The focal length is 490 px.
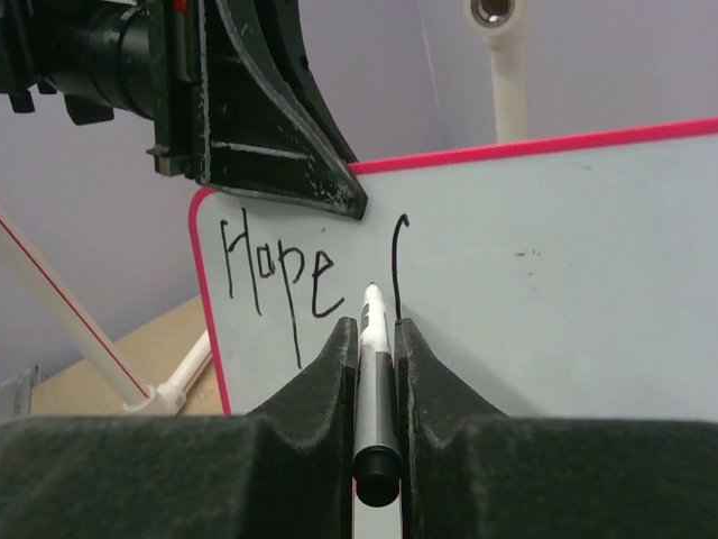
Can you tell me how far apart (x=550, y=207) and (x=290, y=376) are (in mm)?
162

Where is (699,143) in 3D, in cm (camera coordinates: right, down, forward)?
(12.1, -4.5, 16.5)

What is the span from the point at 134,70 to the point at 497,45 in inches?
9.20

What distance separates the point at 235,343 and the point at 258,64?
15.4 centimetres

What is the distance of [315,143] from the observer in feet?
0.752

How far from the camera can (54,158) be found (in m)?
0.613

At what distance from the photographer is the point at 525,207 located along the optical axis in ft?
0.644

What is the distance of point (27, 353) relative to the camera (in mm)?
685

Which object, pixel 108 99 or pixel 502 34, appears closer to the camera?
pixel 108 99

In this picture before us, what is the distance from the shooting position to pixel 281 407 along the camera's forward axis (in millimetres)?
95

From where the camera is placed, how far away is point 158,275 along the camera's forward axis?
2.395 ft

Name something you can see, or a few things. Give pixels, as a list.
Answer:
- whiteboard (628, 292)

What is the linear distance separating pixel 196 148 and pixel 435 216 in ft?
0.396

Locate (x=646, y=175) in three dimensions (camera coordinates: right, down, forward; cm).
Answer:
(10.6, -3.4, 17.3)

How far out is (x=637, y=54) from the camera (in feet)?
1.630

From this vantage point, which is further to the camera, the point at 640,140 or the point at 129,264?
the point at 129,264

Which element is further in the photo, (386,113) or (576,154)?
(386,113)

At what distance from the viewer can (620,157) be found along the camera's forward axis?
17.9 cm
